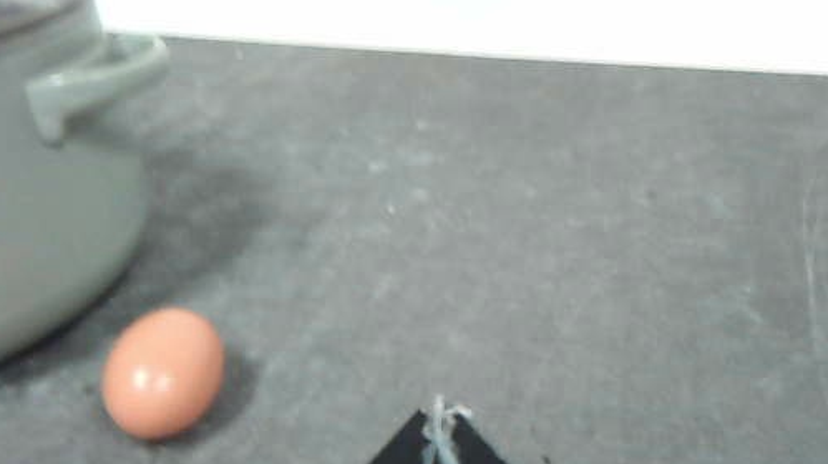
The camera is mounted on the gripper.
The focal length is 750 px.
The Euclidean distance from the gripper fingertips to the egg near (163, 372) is 0.181 metres.
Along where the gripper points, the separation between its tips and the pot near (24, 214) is 0.171 metres.
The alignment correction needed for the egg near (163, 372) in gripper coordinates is 0.105 metres to the left and 0.060 metres down.
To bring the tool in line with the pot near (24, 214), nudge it left.
